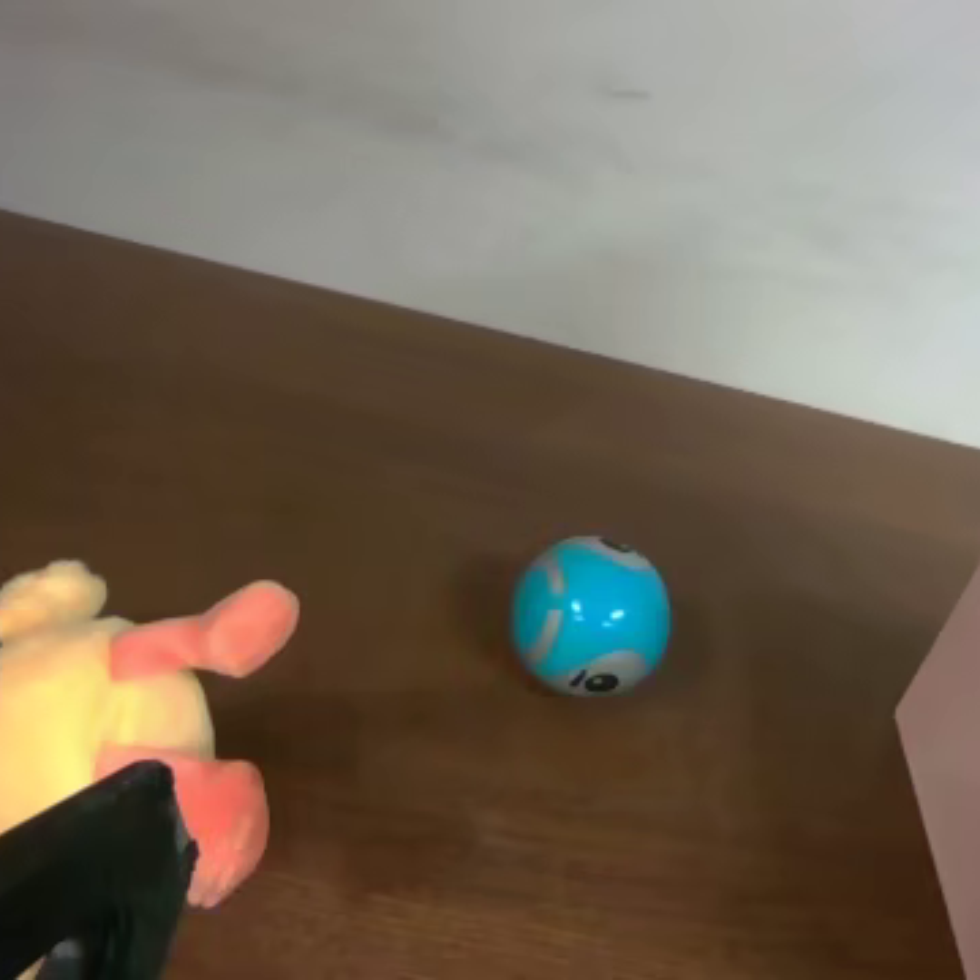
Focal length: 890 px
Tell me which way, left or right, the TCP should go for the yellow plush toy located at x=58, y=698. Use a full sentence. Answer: Horizontally, the yellow plush toy located at x=58, y=698 is offset from the gripper to the left.
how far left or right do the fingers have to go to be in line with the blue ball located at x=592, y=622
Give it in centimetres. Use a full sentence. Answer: The lateral move that lines the hand up with the blue ball located at x=592, y=622 is 0.8 centimeters left.
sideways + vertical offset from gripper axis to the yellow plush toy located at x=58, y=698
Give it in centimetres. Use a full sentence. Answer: Aligning the claw with the yellow plush toy located at x=58, y=698 in the end effector's frame takes 14.0 centimeters left and 7.2 centimeters down.
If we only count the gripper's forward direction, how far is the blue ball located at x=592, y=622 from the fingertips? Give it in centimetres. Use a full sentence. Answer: The approach depth from the fingertips to the blue ball located at x=592, y=622 is about 18.8 centimeters.
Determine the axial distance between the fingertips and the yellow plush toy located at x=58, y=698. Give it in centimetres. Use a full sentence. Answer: In the pointing direction, the distance still to close between the jaws and the yellow plush toy located at x=58, y=698 is 10.5 centimeters.
